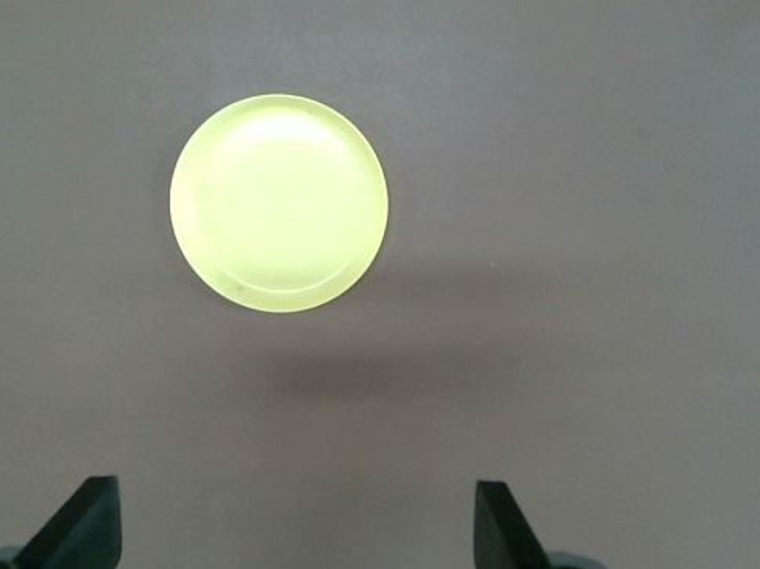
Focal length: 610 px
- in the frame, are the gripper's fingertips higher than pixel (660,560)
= yes
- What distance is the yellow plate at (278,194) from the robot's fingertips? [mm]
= 393
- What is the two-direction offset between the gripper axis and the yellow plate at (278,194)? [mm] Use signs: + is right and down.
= [-42, -86]
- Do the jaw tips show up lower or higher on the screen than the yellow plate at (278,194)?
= lower
